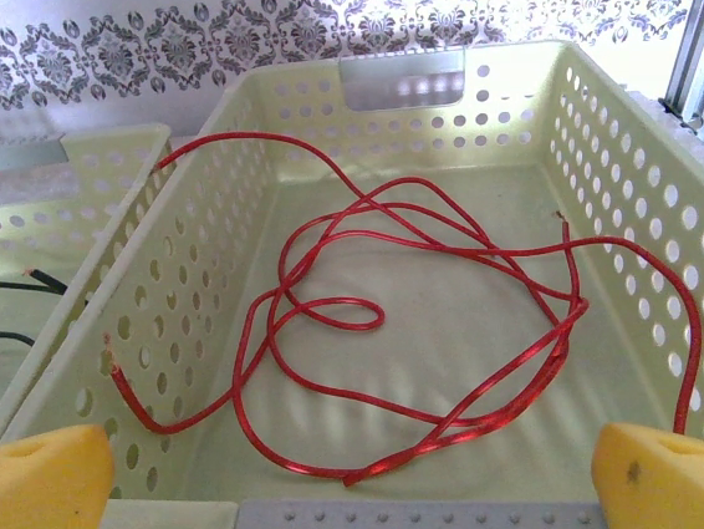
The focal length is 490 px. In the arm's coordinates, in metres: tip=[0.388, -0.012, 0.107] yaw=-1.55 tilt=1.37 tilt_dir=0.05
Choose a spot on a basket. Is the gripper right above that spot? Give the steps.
Basket: at (523, 130)
Spot straight below the gripper: (365, 502)
Offset right in the picture: about 0.109 m
Offset up in the picture: about 0.263 m
Picture right, in the arm's axes = (cos(yaw), sin(yaw)) = (cos(-1.55), sin(-1.55)) = (0.021, -1.000)
Picture up, in the arm's axes = (-sin(yaw), cos(yaw)) = (1.000, 0.021)
Move = offset right * picture right + offset up * picture up = 0.109 * (0.021, -1.000) + 0.263 * (1.000, 0.021) = (0.265, -0.103) m
Target = tip + move = (0.388, -0.012) + (0.265, -0.103) = (0.653, -0.115) m
Distance to move = sqrt(0.265^2 + (-0.103)^2) = 0.284 m
Lined up (within 0.02 m)? 0.284 >= 0.02, so no
